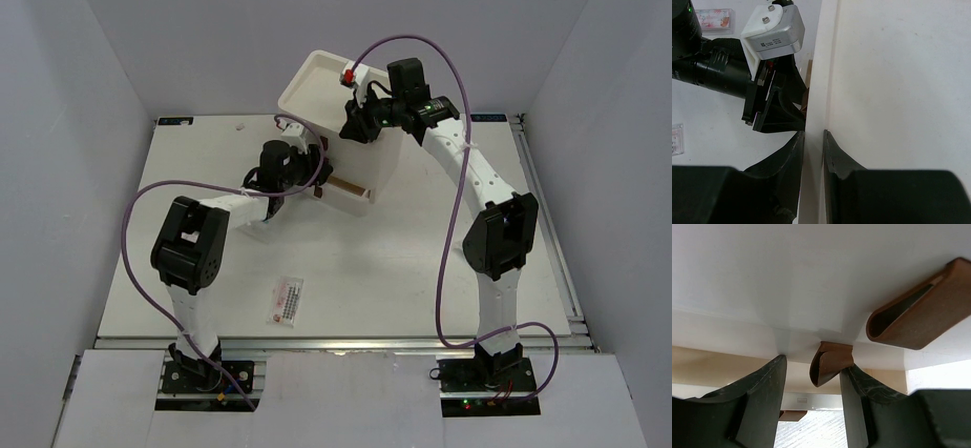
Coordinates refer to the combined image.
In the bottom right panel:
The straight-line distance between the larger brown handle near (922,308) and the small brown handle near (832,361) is 0.061 m.
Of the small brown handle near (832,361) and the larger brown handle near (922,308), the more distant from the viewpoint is the small brown handle.
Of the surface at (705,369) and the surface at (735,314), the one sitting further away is the surface at (705,369).
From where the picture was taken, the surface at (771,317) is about 0.084 m away.
